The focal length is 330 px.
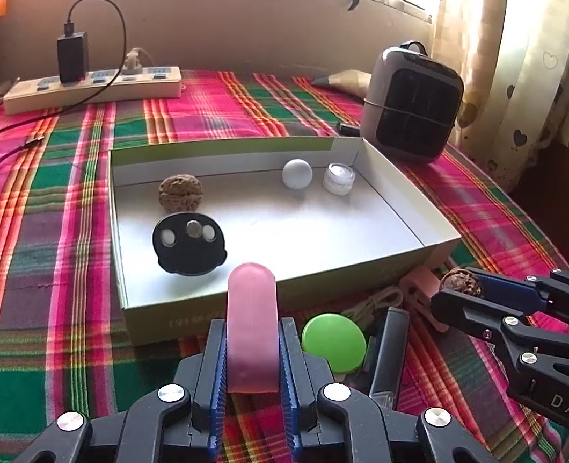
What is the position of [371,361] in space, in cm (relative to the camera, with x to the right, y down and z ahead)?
(4.6, 6.6, 15.8)

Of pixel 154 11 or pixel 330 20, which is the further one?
pixel 330 20

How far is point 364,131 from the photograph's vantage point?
1.245 ft

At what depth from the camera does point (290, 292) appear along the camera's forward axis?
174 mm

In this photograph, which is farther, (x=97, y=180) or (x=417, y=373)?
(x=97, y=180)

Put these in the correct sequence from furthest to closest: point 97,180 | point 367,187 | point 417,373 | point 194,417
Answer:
point 367,187 > point 97,180 > point 417,373 > point 194,417

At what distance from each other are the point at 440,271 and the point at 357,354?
0.145m

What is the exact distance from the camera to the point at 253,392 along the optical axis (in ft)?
0.333

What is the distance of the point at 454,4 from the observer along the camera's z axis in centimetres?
46.8

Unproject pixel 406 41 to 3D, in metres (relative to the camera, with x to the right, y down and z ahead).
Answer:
(0.292, -0.438, 0.639)

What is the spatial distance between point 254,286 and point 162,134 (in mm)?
257

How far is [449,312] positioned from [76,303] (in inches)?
8.15

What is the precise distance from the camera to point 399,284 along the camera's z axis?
0.219m

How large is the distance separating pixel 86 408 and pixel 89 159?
8.78 inches

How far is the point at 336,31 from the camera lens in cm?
58.7

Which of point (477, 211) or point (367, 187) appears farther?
point (477, 211)

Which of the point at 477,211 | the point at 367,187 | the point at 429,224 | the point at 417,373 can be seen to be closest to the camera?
the point at 417,373

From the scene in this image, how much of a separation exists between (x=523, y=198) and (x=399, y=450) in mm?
1160

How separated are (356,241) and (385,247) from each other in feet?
0.084

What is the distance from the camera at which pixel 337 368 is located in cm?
14.1

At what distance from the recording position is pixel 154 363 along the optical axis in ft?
0.495

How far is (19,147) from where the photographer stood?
259 mm

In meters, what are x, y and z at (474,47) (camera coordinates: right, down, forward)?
(0.345, -0.325, 0.452)
